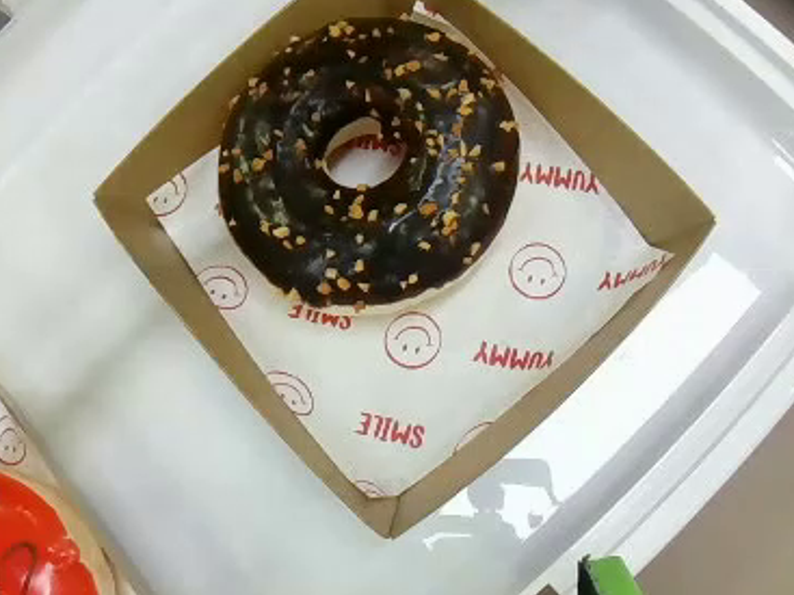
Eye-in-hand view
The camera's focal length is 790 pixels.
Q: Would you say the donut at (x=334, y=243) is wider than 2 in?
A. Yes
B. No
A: A
